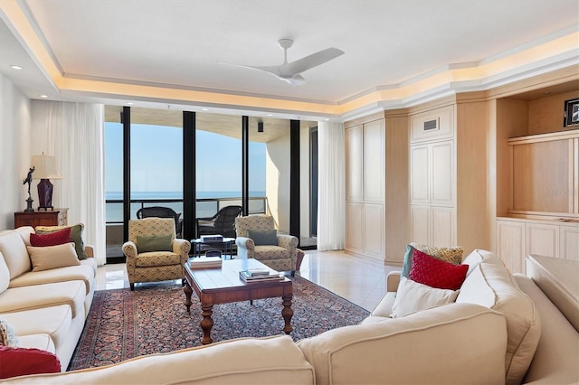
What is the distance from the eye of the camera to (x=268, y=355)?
84 centimetres

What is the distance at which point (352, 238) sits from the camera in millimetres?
7152

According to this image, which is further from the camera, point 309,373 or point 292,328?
point 292,328

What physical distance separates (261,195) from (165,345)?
15.2ft

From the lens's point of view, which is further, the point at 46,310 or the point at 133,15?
the point at 133,15

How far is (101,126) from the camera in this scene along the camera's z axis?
591 centimetres

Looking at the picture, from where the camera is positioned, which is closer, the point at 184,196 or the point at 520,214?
the point at 520,214

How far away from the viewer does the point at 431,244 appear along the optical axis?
5.57 meters

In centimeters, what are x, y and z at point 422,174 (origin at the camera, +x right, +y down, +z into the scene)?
(208, -28, 573)

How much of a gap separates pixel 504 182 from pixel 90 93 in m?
5.88

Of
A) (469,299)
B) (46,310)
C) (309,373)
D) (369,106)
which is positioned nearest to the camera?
(309,373)

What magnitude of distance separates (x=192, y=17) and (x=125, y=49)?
122 centimetres

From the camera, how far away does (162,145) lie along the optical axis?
260 inches

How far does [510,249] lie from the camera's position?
15.4ft

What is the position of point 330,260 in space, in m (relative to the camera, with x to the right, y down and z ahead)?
(0.73, 1.21, 6.48)

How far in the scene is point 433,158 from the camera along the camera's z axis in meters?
5.50

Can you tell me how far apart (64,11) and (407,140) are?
4.87 m

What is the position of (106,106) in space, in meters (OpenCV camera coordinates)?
(-3.06, -1.44, 6.12)

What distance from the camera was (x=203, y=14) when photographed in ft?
11.2

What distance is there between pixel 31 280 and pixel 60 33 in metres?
2.49

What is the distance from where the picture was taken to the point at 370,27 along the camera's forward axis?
146 inches

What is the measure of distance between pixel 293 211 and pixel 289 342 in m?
6.71

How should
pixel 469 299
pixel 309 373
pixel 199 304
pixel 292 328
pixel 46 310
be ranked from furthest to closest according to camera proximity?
pixel 199 304 → pixel 292 328 → pixel 46 310 → pixel 469 299 → pixel 309 373
